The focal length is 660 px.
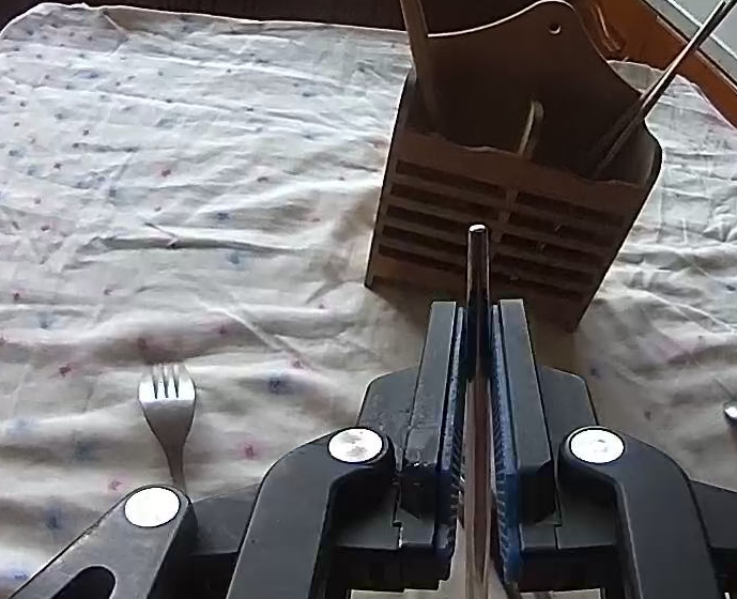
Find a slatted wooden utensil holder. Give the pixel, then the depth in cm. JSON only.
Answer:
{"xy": [516, 198], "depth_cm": 35.5}

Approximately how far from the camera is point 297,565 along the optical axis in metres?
0.065

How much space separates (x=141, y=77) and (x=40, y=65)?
100 millimetres

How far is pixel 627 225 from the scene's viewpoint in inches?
13.94

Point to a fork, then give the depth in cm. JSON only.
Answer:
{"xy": [168, 409], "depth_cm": 31.5}

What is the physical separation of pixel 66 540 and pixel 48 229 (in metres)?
0.208

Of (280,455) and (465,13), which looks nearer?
(280,455)

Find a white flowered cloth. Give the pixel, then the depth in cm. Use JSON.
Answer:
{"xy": [96, 219], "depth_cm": 40.7}

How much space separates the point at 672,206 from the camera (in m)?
0.541

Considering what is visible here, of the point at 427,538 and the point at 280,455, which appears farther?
the point at 280,455

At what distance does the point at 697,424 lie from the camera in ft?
1.228

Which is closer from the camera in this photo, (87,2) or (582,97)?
(582,97)

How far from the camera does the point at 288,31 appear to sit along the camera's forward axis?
61.5 centimetres

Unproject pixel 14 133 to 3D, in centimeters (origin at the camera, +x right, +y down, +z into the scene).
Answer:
(-27.9, -11.1, 45.0)

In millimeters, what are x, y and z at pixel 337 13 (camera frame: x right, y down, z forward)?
(-78, -602, 1315)

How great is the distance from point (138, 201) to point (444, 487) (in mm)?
395

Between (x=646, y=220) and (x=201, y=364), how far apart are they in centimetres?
37.5

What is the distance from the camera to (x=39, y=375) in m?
0.323

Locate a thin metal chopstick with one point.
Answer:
(476, 478)

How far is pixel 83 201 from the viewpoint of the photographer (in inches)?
16.38

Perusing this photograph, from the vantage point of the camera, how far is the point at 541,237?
37.0 cm
